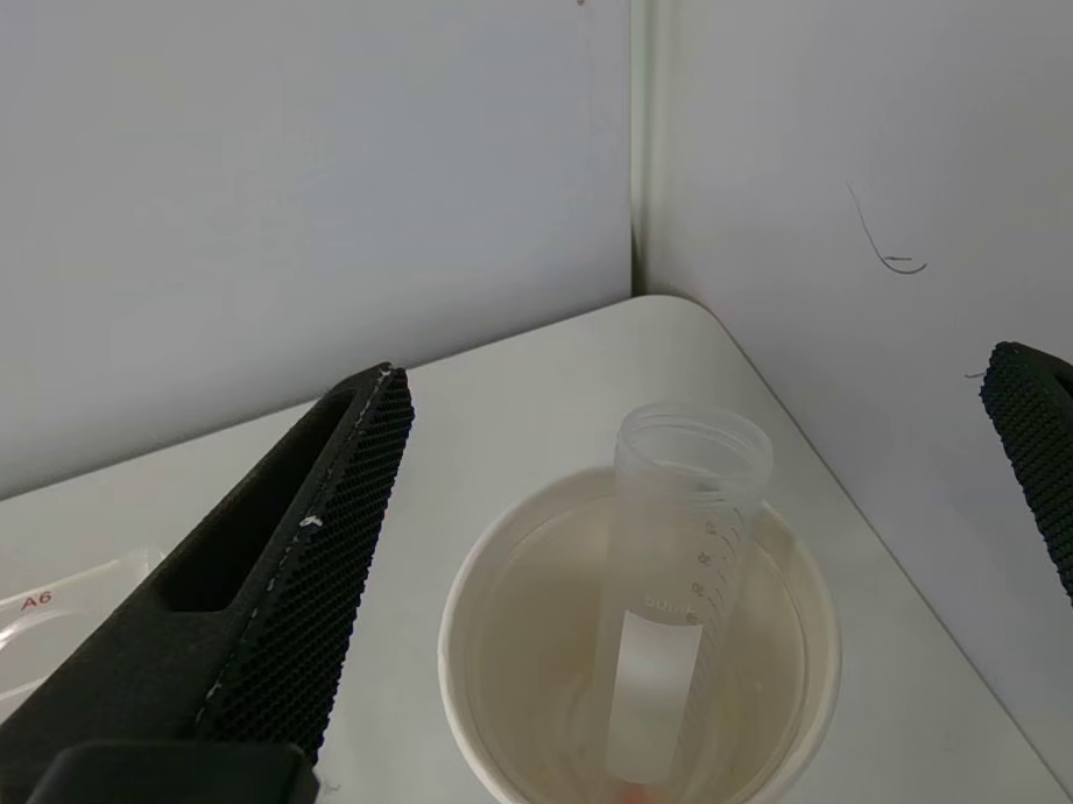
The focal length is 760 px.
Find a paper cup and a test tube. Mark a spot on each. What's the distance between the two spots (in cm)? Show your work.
Paper cup: pixel (516, 650), depth ~ 15.7 cm
Test tube: pixel (692, 462), depth ~ 17.3 cm
Gap across the image ~ 5.4 cm
Depth gap = 17.3 - 15.7 = 1.6 cm
Straight-line distance = sqrt(gap across the image**2 + depth gap**2) = sqrt(5.4**2 + 1.6**2) = 5.6 cm
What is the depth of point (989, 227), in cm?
16.7
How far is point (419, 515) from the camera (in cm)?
27.0
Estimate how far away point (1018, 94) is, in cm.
14.8
